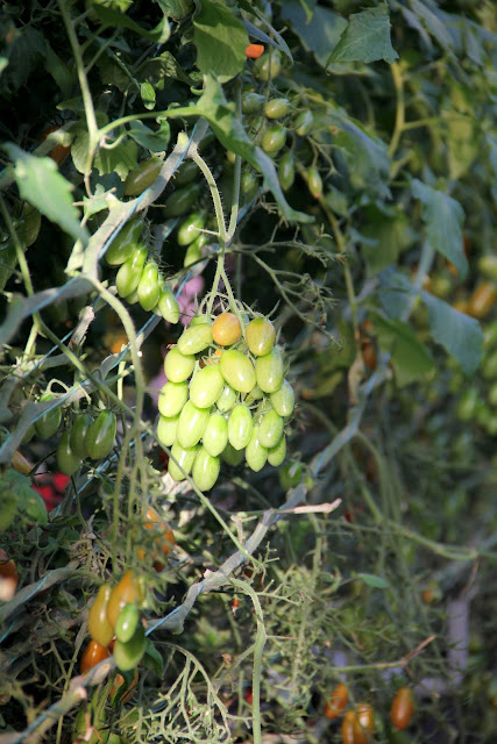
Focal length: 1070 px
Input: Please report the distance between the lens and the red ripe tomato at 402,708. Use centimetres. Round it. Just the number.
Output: 94
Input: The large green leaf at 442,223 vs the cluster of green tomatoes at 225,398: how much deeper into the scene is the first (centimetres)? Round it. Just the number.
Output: 28
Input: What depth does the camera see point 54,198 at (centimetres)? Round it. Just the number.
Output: 58
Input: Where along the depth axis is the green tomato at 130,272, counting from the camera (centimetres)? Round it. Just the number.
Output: 73
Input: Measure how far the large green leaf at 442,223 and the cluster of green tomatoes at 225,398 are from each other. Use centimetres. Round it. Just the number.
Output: 38
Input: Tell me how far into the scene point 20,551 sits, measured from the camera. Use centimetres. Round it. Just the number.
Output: 72
